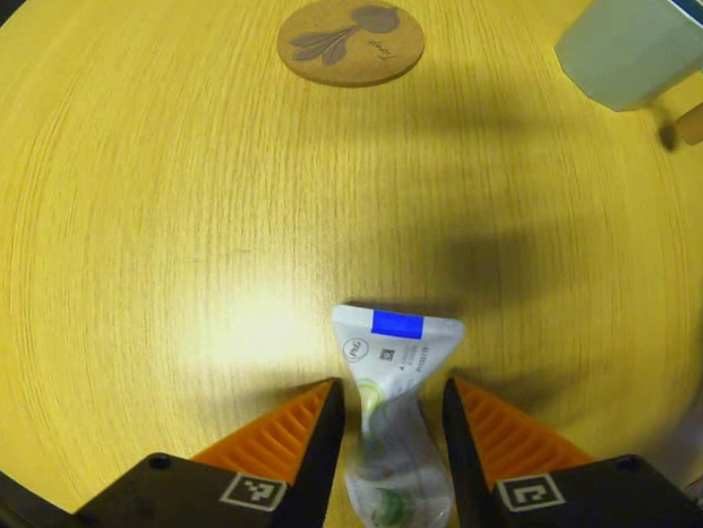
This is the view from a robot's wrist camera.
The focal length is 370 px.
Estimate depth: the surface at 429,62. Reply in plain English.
Looks like 15.4 centimetres.

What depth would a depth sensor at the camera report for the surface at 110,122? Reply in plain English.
14.7 centimetres, roughly.

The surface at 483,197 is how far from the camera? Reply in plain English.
Close to 14.9 centimetres.

